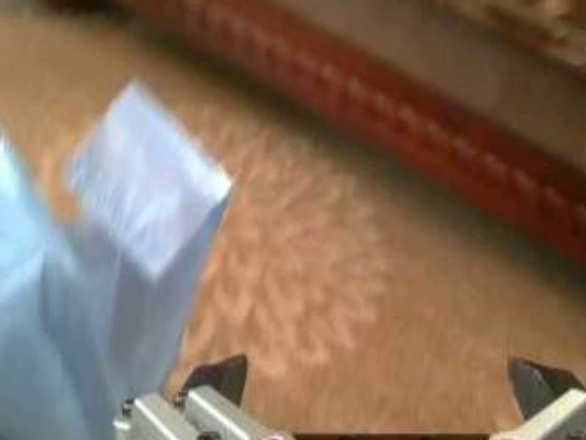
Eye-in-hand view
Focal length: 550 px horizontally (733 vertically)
> Which of point x=150, y=31 and point x=374, y=301 is at the greater distance from the camera?
A) point x=374, y=301 B) point x=150, y=31
B)
> Is it more than 420 mm from the camera to point x=248, y=65?
A) Yes B) No
A)
> Report the depth value at point x=484, y=303.
A) 1325 mm B) 707 mm
B)
> Work out how far point x=242, y=129 is from the camera's viewpoint.
A) 197 mm B) 414 mm C) 870 mm
C)
> How far is point x=425, y=2 from where the picture was taken?
A) 356 mm B) 667 mm
B)
> how far is point x=150, y=31 from point x=425, y=2 in real life
A) 568 mm B) 937 mm
A)
> I'd like the distance from the camera to point x=194, y=26.
A) 1201 mm B) 1717 mm C) 588 mm D) 841 mm
D)
